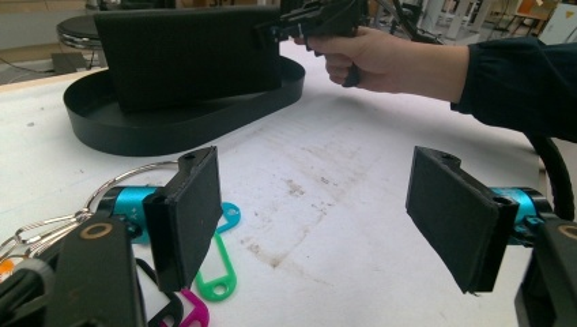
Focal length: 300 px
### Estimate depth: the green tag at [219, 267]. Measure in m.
0.179

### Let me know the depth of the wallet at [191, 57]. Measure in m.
0.329

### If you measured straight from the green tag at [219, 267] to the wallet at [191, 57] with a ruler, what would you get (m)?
0.245

